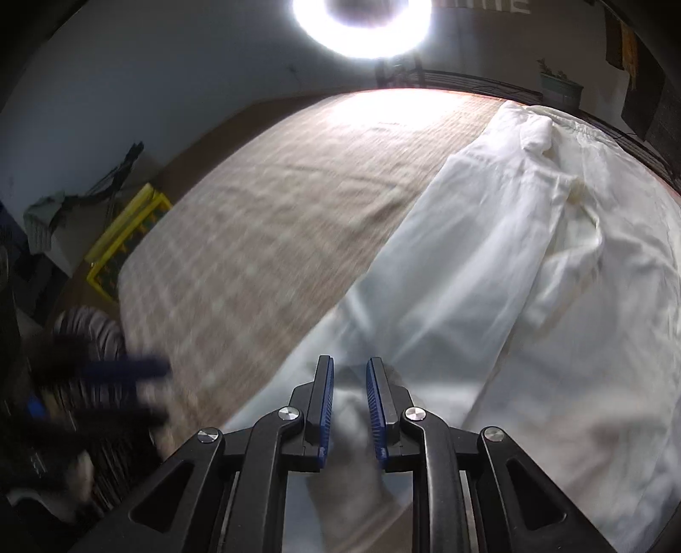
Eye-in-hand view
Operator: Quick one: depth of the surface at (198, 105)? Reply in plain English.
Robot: Somewhere near 155.0 centimeters.
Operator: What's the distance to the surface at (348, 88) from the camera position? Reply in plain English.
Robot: Close to 138.7 centimeters.
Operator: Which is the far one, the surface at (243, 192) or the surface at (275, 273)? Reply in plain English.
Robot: I think the surface at (243, 192).
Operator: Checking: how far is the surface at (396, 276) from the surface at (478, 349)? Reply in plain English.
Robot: About 6.0 centimeters apart.
